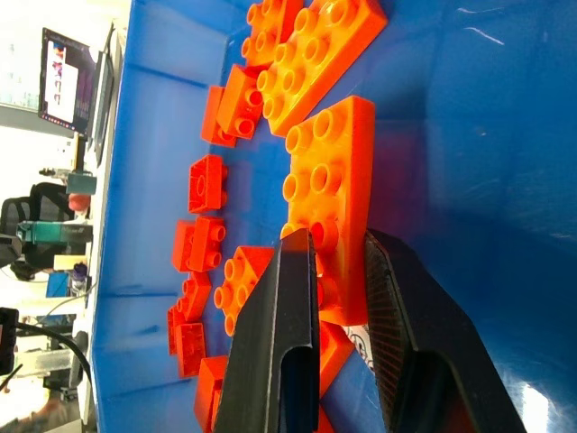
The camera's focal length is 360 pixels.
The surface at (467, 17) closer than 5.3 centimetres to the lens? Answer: No
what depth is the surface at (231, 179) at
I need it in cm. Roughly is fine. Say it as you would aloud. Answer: Twenty-four centimetres
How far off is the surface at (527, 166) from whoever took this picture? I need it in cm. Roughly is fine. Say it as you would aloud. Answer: Eight centimetres
